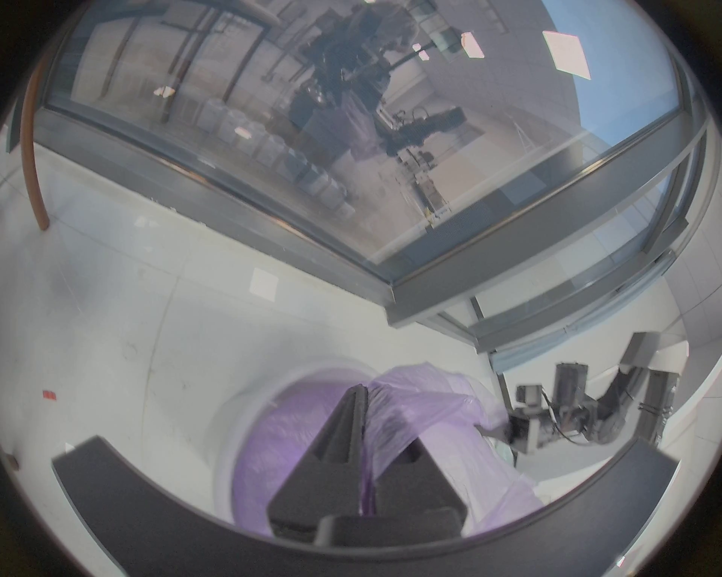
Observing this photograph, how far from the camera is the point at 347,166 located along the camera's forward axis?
0.391 m

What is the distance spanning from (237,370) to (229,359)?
0.024 meters

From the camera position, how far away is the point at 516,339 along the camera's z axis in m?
1.464

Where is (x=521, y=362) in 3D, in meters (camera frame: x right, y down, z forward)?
(1.926, 0.881, 1.840)

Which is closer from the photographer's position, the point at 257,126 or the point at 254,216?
the point at 257,126

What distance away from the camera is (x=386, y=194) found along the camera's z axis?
1.505 ft

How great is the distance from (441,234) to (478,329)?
1.573m

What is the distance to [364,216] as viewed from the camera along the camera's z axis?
1.687ft

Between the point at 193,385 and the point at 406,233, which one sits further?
the point at 406,233

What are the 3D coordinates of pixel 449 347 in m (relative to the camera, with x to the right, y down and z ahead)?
(0.568, 0.375, 1.155)

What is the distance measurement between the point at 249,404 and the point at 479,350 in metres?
1.981

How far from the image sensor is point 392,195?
0.465 m

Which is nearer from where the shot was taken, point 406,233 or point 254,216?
point 254,216

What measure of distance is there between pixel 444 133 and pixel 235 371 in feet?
2.062

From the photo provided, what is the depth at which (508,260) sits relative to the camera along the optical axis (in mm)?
485

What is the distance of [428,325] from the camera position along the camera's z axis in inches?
39.55

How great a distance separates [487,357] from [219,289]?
8.601 feet

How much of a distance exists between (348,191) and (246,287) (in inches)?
12.88

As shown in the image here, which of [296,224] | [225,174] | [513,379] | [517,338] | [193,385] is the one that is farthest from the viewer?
[513,379]

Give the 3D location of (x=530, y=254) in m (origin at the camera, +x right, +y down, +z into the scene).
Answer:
(0.481, -0.098, 0.441)

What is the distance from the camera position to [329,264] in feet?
1.862

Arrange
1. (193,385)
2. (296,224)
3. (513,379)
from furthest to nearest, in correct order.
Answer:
(513,379), (296,224), (193,385)

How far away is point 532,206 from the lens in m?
0.459
